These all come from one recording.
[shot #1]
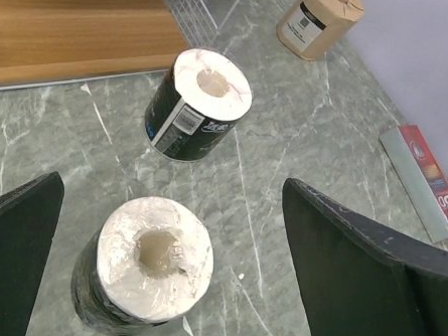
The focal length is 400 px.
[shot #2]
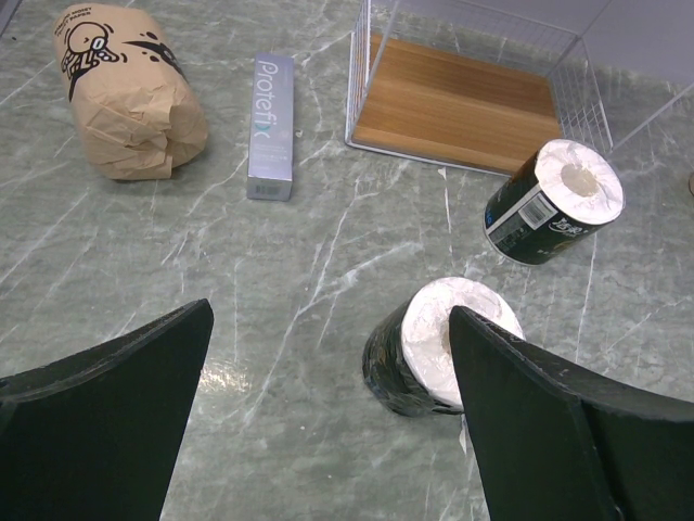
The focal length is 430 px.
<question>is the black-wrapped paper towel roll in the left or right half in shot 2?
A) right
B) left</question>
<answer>A)</answer>
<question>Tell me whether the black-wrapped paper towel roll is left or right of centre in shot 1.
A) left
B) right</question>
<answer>A)</answer>
